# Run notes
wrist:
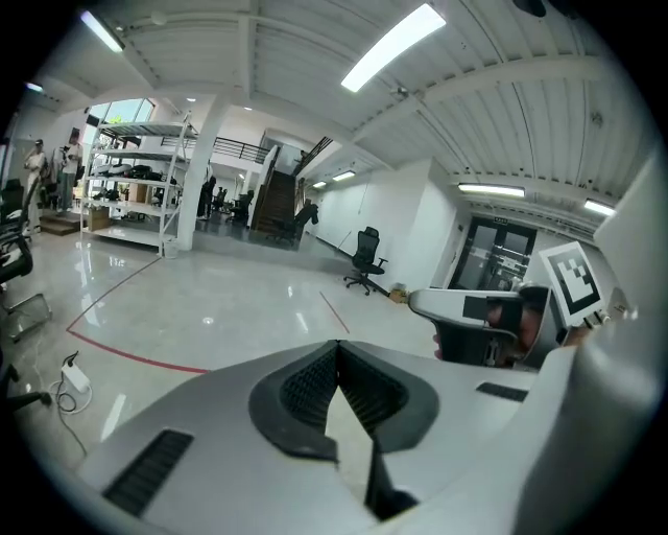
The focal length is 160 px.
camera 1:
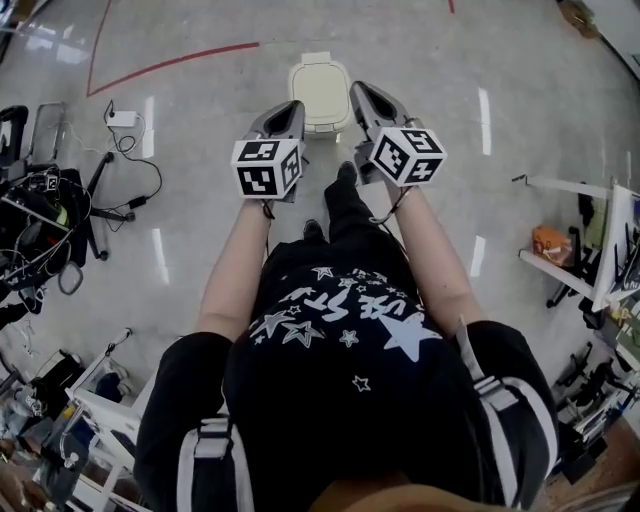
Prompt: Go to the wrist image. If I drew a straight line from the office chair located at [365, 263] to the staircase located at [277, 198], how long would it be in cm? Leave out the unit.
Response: 470

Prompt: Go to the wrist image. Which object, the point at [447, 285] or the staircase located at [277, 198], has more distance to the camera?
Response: staircase located at [277, 198]

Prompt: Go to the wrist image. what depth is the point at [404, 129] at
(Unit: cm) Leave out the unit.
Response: 188

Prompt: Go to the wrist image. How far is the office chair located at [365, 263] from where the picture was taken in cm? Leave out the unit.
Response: 281

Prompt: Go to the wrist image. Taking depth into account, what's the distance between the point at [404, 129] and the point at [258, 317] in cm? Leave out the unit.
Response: 321

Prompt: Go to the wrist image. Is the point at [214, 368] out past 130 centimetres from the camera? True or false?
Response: False

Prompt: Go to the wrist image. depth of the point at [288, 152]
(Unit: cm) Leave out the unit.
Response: 689

